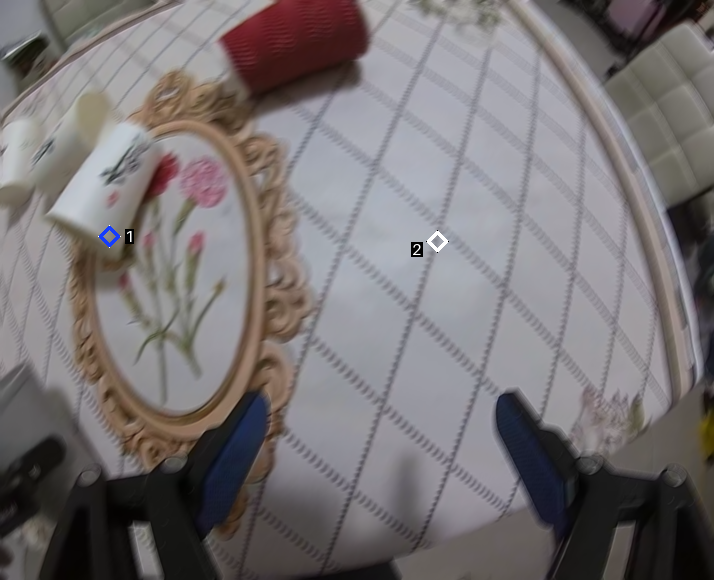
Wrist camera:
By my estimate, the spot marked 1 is 17.3 centimetres from the camera.
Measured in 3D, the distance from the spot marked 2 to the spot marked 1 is 22.4 centimetres.
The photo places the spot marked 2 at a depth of 22.1 centimetres.
